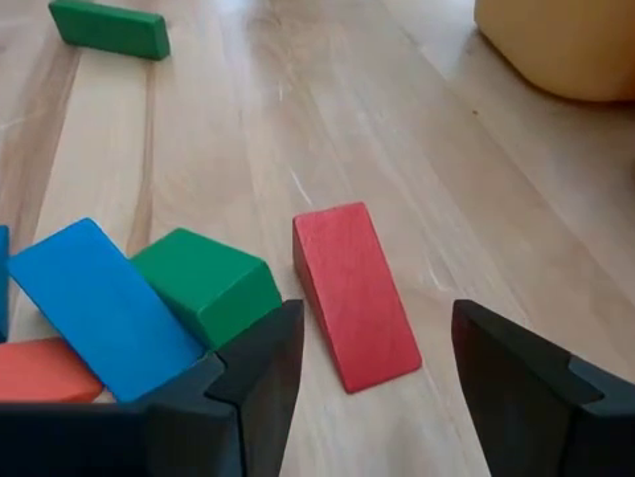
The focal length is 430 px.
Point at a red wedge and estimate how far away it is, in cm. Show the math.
Location: (355, 294)
Endpoints: (320, 211), (383, 382)
Span in the image = sqrt((383 - 320)**2 + (382 - 211)**2) = 182 px
True span ~ 6.4 cm
Depth = focal length * true span / span in the image = 430 * 6.4 / 182 = 15.1 cm
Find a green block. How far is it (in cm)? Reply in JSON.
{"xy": [209, 286], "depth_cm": 14.2}
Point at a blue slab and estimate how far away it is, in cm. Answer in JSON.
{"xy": [103, 305], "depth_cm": 14.0}
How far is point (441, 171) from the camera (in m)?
0.224
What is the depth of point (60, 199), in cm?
19.4
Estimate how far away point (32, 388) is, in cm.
12.2
